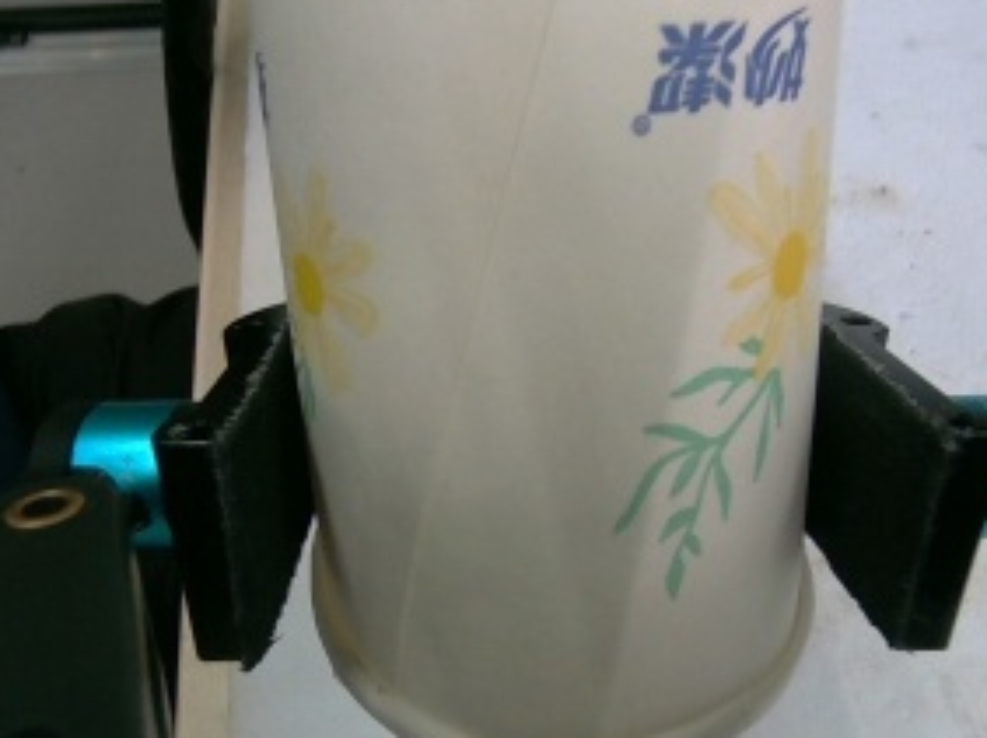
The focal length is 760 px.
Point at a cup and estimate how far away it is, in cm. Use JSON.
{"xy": [551, 327], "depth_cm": 6.9}
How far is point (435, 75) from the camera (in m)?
0.063
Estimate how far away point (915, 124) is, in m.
0.265
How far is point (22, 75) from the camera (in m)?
1.254
